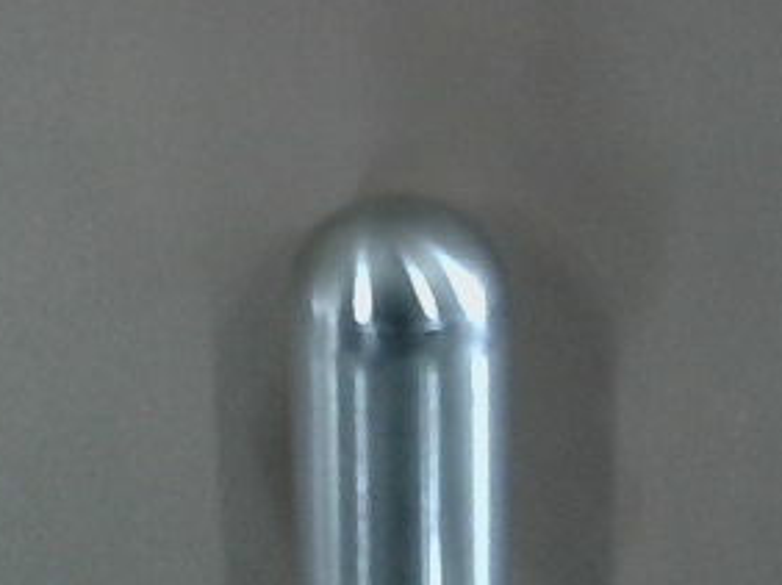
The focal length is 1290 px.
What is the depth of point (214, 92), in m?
0.15
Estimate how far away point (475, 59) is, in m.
0.14
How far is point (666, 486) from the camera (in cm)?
16.2
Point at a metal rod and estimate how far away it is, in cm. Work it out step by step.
Pixel: (403, 322)
Endpoints: (300, 481), (503, 481)
Span in the image = 503 − 300 = 203 px
True span ≈ 2.5 cm
Depth = focal length × true span / span in the image = 1290 × 2.5 / 203 = 15.9 cm
